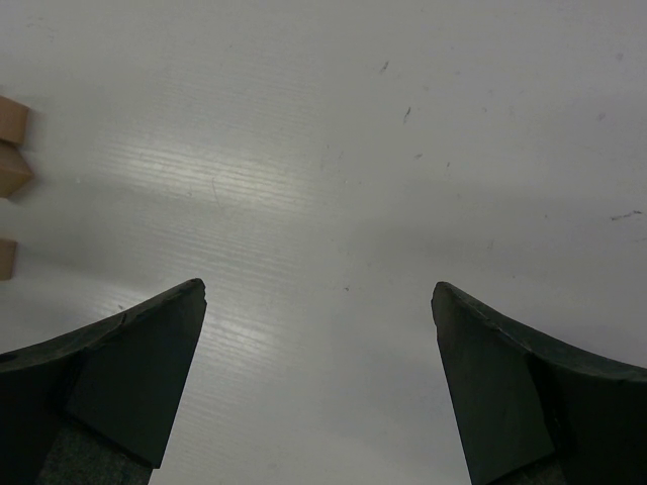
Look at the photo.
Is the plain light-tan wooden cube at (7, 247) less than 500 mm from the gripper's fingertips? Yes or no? Yes.
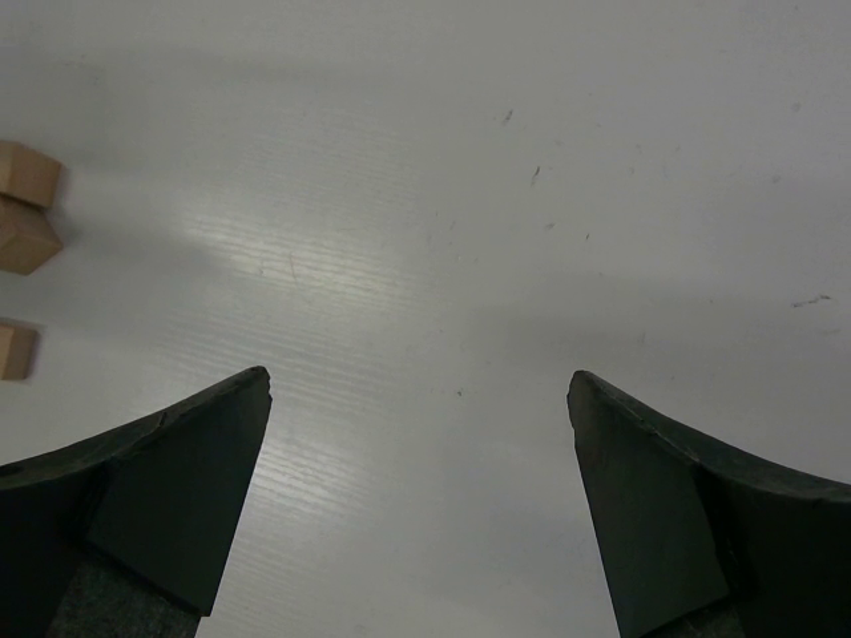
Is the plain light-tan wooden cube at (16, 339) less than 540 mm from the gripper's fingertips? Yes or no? Yes.
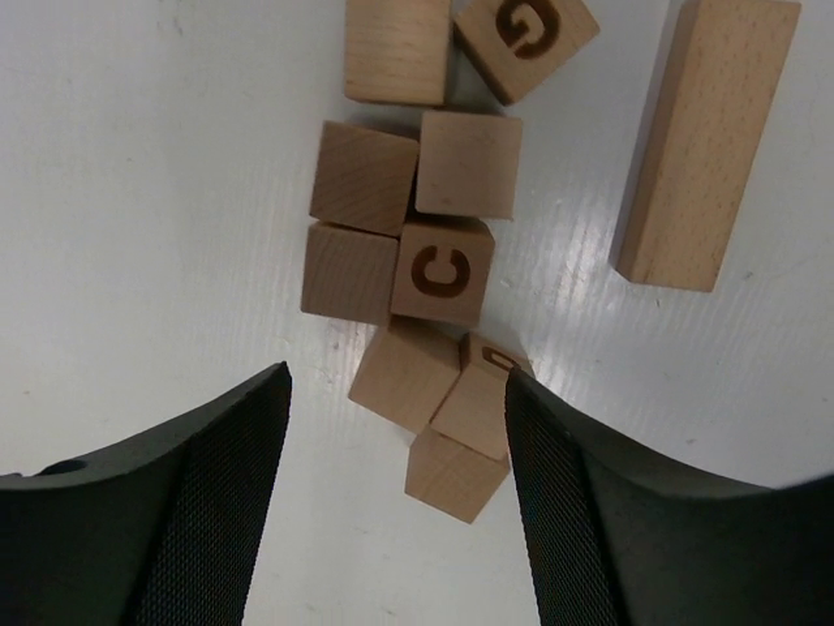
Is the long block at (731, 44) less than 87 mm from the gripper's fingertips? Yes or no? No.
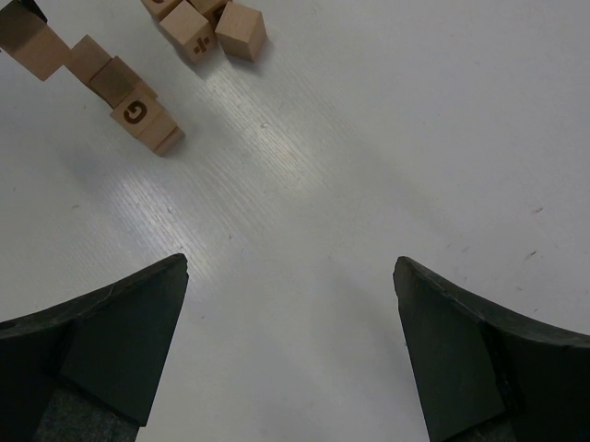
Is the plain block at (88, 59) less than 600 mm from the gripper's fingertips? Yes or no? Yes.
